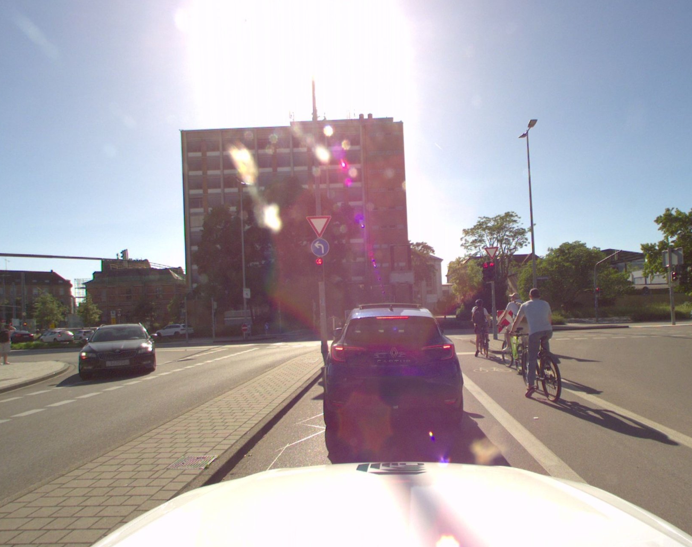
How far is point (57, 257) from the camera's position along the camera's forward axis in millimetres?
24471

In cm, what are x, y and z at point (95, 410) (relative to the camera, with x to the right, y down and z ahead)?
(-421, 232, 732)

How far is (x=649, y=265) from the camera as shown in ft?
159

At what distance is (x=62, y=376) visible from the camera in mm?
13464

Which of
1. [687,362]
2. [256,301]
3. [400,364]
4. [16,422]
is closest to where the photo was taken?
[400,364]

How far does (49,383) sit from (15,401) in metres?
3.06

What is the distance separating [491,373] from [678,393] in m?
3.47

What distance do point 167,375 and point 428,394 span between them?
882 centimetres

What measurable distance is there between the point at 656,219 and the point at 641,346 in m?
42.5

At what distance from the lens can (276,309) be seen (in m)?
54.5

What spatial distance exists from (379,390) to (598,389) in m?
4.57

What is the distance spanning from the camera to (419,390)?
15.7 feet

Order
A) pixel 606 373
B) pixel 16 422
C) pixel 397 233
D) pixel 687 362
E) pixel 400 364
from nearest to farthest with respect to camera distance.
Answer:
pixel 400 364
pixel 16 422
pixel 606 373
pixel 687 362
pixel 397 233

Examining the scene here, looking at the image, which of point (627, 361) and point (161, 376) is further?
point (161, 376)

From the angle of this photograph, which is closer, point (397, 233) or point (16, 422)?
point (16, 422)

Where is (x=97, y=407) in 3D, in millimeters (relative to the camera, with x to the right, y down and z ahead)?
(-4297, 2323, 7524)

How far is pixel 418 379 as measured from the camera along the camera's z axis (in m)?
4.81

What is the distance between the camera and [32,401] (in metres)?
8.80

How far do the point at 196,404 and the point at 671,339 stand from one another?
15.7 m

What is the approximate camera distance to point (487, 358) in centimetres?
1182

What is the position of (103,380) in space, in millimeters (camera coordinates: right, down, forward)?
(-6284, 2803, 11344)

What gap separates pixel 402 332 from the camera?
499cm

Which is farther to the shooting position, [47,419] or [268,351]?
[268,351]
